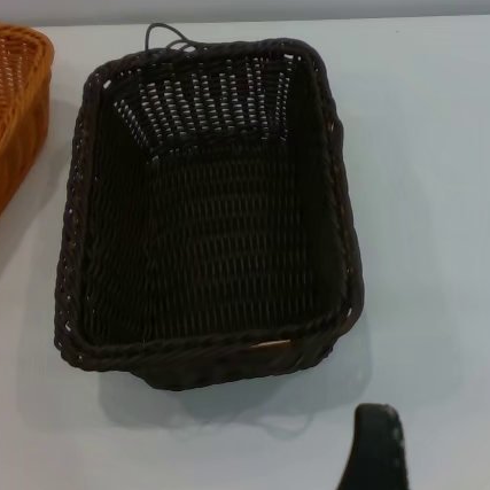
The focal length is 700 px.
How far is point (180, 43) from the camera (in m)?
0.732
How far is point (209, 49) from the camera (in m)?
0.574
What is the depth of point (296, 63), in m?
0.574
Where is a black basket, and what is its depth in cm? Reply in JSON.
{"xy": [214, 210], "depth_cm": 59.4}
